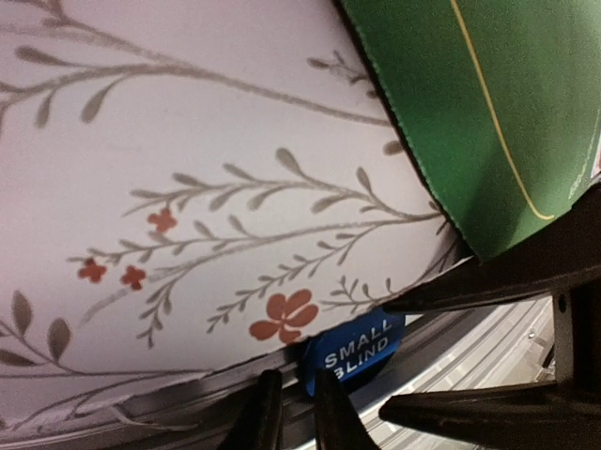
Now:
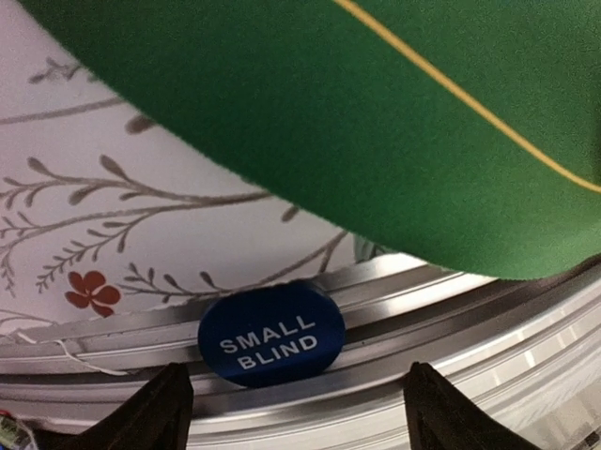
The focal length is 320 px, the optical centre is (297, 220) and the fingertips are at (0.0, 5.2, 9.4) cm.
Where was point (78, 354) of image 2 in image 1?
[145, 416]
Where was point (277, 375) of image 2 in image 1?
[356, 380]
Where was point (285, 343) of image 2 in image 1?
[369, 348]
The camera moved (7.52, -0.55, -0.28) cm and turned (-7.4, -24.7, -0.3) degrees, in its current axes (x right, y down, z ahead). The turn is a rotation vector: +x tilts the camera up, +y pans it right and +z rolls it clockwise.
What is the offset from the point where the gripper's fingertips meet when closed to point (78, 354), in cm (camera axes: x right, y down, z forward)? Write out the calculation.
Match in image 1: (145, 416)
Lens distortion: too large to triangulate
Depth by eye ≈ 9.6 cm
Right of the camera ≈ -8.4 cm
Down from the camera ≈ 5.1 cm
From the fingertips = (right, down, depth) - fingertips = (-8.4, 5.1, 9.6) - (0.0, 5.2, 9.4) = (-8.4, -0.1, 0.2) cm
Between the fingers? no
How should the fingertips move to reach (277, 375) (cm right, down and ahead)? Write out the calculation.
Match in image 1: (356, 380)
Lens distortion: large, but it has little effect on this depth
Without the rotation = (356, 380) rotated by (7.4, 24.7, 0.3) degrees = (512, 356)
Shift in x = 512 - 277 = 235 px
Pixels from centre = 512 - 297 = 215 px
Depth = (focal length · move right - pixels from centre · move ahead) / shift = (320 · 7.52 - 215 · (-0.28)) / 235 = (2406.4 - (-60.2)) / 235 = 2466.6 / 235 = 10.5 cm
Right of the camera ≈ -0.7 cm
Down from the camera ≈ 5.5 cm
From the fingertips = (right, down, depth) - fingertips = (-0.7, 5.5, 10.5) - (0.0, 5.2, 9.4) = (-0.7, 0.3, 1.1) cm
Between the fingers? maybe
